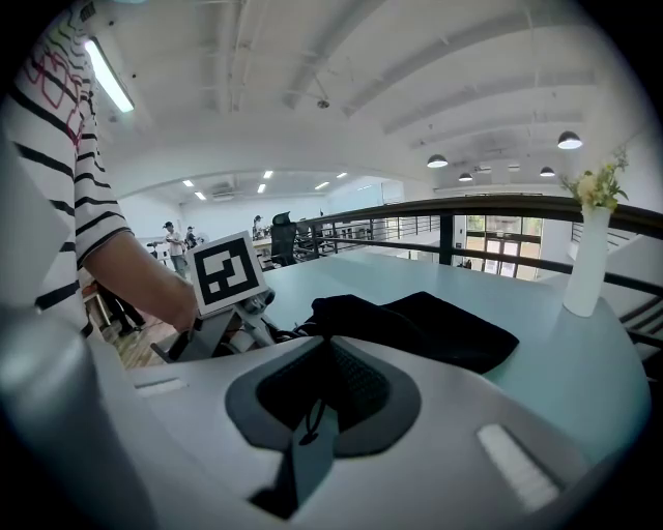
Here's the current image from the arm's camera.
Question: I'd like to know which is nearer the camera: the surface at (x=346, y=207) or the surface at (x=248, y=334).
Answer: The surface at (x=248, y=334).

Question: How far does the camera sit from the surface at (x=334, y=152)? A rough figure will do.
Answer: 3.5 meters.

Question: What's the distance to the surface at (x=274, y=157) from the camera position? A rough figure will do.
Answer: 3.1 meters.

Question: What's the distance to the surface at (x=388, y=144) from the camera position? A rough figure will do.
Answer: 3.7 meters.

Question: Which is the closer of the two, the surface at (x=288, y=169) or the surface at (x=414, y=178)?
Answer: The surface at (x=288, y=169).

